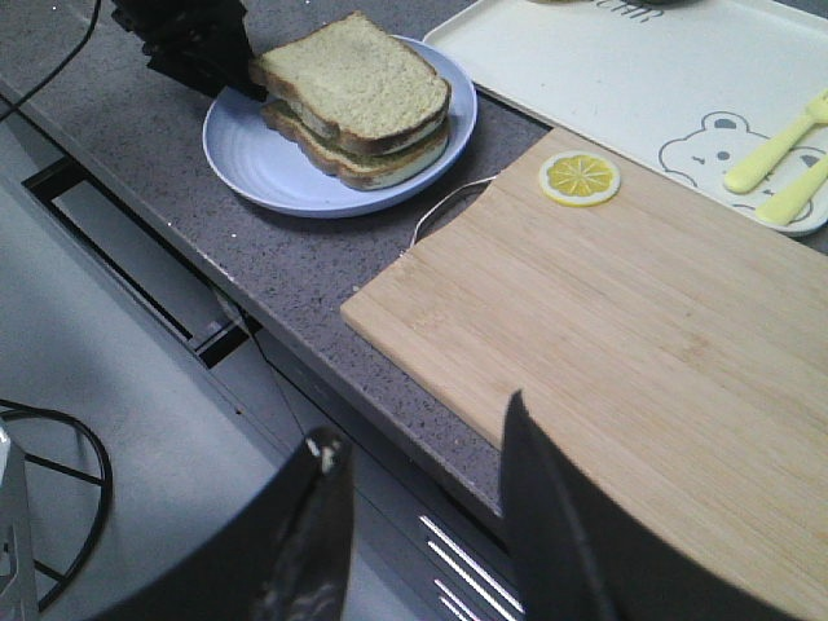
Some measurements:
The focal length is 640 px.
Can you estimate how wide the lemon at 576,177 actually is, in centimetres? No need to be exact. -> Just about 6 cm.
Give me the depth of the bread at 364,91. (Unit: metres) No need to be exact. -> It's roughly 0.49 m from the lens.
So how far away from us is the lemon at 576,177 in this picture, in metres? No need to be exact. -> I'd estimate 0.47 m.
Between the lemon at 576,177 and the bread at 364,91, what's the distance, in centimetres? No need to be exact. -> The distance is about 17 cm.
